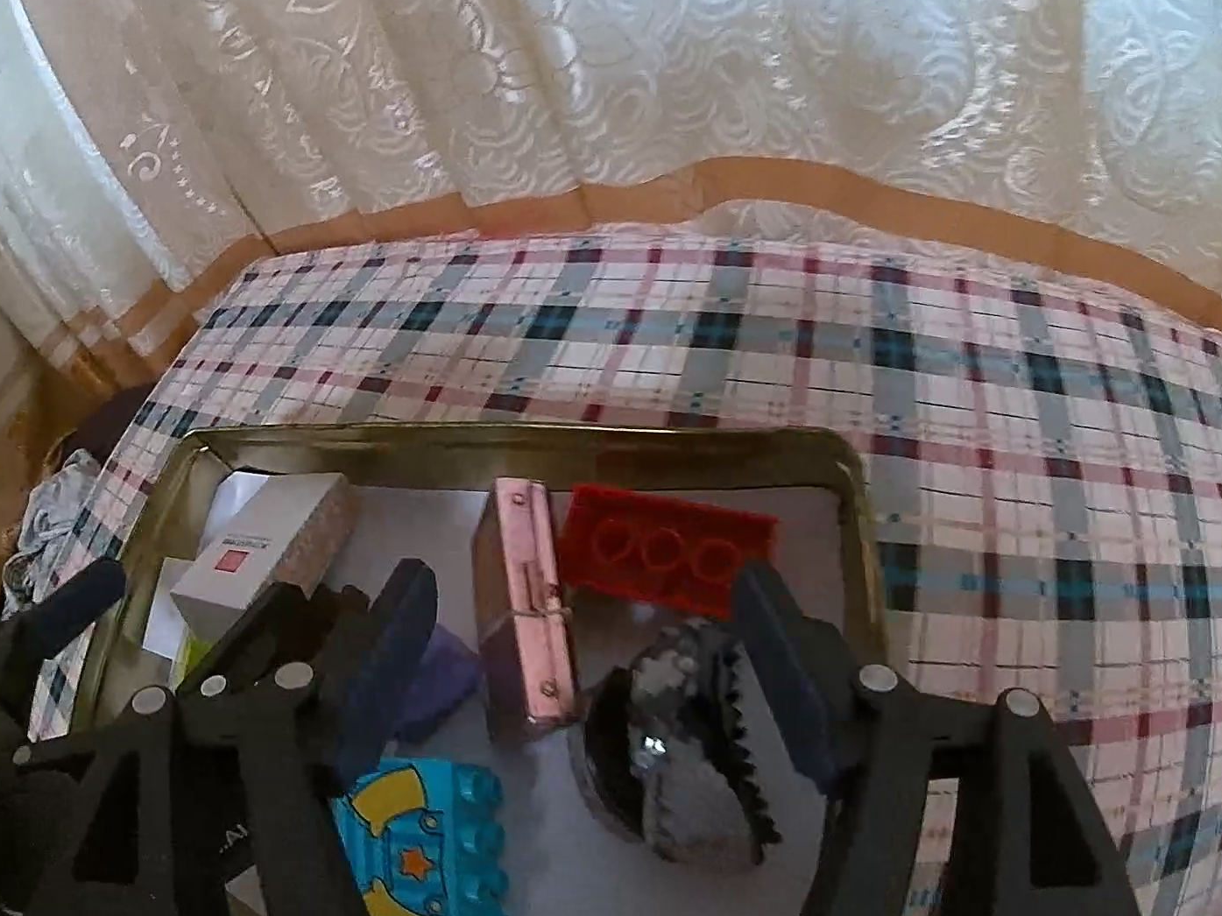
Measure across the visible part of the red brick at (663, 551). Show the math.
Actual span ≈ 3.3 cm
Endpoints: (653, 605), (674, 496)
Apparent span = √((674 − 653)² + (605 − 496)²) = 111 px
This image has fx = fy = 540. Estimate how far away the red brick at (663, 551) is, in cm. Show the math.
Distance = focal length × actual span / apparent span = 540 × 3.3 / 111 = 16.1 cm
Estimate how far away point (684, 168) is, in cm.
27.4
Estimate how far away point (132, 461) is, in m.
0.301
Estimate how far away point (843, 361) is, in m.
0.217
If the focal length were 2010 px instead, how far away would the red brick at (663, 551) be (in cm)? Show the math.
Distance = focal length × actual span / apparent span = 2010 × 3.3 / 111 = 59.8 cm
